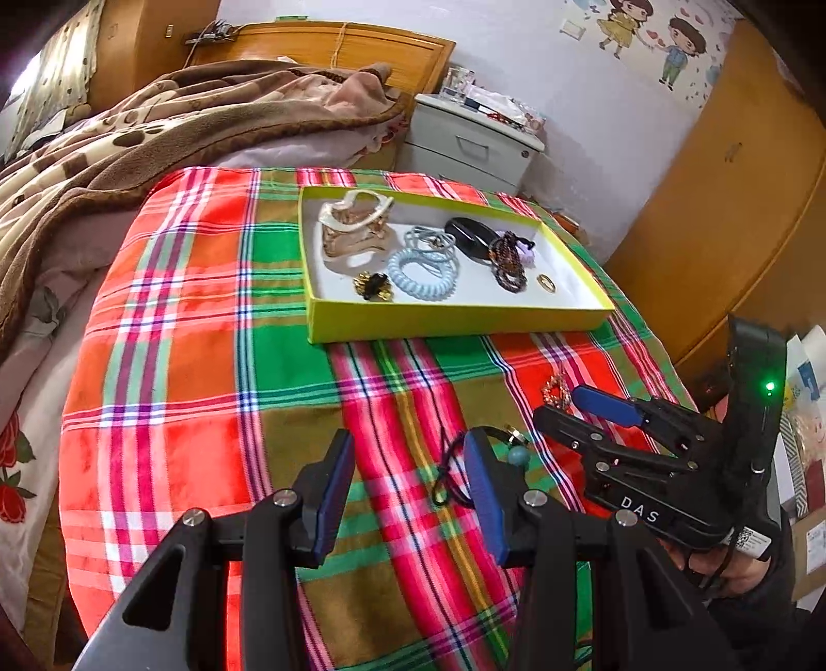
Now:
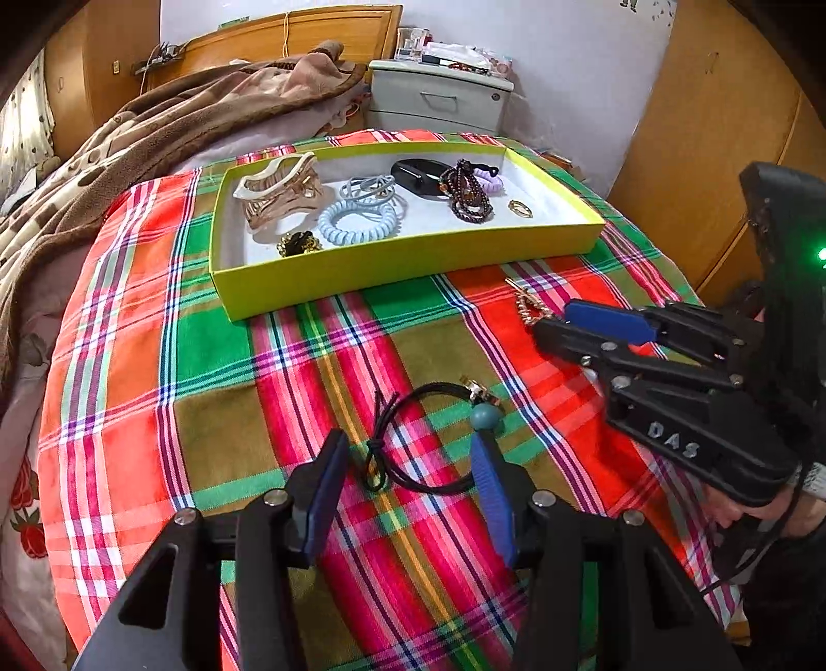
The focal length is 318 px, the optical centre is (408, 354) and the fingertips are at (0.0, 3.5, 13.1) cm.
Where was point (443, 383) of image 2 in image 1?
[489, 427]
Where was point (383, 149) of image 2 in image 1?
[440, 203]
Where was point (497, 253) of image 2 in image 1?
[529, 324]
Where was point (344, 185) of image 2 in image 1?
[406, 230]
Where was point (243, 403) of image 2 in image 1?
[329, 423]
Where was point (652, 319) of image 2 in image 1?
[639, 409]
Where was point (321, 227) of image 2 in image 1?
[391, 271]
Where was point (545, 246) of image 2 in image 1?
[565, 323]
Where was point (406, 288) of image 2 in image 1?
[459, 342]
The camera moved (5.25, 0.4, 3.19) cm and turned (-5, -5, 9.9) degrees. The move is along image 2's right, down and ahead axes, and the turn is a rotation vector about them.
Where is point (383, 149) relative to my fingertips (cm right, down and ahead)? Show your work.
Match in image 1: (440, 203)
Lens distortion: too large to triangulate
Depth ~ 24.2 cm
Right of the camera ~ -2.2 cm
Down from the camera ~ -18.4 cm
From the fingertips = (right, down, depth) - fingertips = (-2.2, -18.4, 24.2) - (0.0, 3.5, 13.1) = (-2.2, -21.9, 11.1) cm
Would closing now pinch that exact spot? no
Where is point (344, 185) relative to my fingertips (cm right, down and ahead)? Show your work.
Match in image 1: (406, 230)
Lens distortion: too large to triangulate
Depth ~ 22.6 cm
Right of the camera ~ -5.2 cm
Down from the camera ~ -13.6 cm
From the fingertips = (right, down, depth) - fingertips = (-5.2, -13.6, 22.6) - (0.0, 3.5, 13.1) = (-5.2, -17.1, 9.5) cm
Would closing now pinch that exact spot? no
